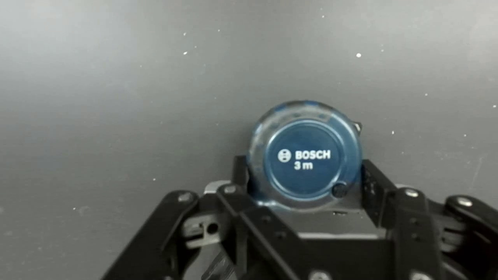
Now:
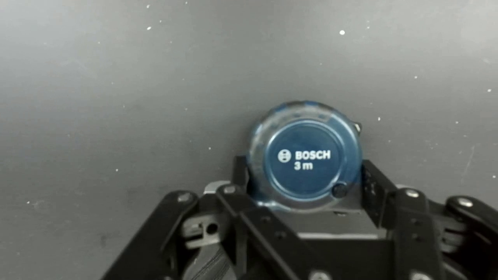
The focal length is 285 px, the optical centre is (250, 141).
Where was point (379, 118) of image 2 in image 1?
[392, 132]
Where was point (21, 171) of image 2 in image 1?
[69, 180]
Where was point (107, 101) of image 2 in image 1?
[146, 117]
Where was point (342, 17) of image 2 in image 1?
[358, 42]
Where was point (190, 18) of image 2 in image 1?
[222, 44]
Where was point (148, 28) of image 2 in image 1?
[185, 53]
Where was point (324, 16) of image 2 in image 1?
[341, 40]
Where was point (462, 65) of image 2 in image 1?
[468, 84]
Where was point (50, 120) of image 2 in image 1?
[96, 135]
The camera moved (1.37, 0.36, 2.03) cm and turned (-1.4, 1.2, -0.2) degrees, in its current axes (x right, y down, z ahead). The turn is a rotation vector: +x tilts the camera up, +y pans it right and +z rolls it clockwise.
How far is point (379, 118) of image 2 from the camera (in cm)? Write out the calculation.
Match in image 1: (392, 132)
Lens distortion: small
Corrected for the turn = (392, 132) rotated by (1.4, -1.2, 0.2) degrees = (385, 126)
Disparity in y = 126 − 118 = 8 px, too small to triangulate
Estimated depth ≈ 18.6 cm
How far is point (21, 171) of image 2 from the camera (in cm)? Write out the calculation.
Match in image 1: (69, 180)
Lens distortion: small
Corrected for the turn = (69, 180) rotated by (1.4, -1.2, 0.2) degrees = (61, 173)
Disparity in x = 61 − 21 = 40 px
Pixels from centre = 61 − 250 = -189 px
Depth = (focal length × move right − pixels from centre × move ahead) / disparity = (285 × 1.37 − (-189) × 2.03) / 40 = (390.45 − (-383.67)) / 40 = 774.12 / 40 = 19.4 cm
